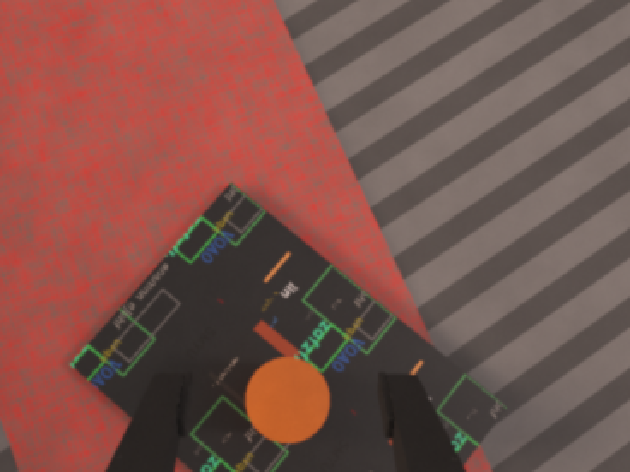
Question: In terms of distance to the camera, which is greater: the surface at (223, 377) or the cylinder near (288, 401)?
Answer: The surface at (223, 377).

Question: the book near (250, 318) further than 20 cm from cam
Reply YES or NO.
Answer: YES.

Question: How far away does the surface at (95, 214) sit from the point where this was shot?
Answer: Approx. 45.3 cm.

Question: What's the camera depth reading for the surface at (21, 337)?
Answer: Approx. 43.2 cm.

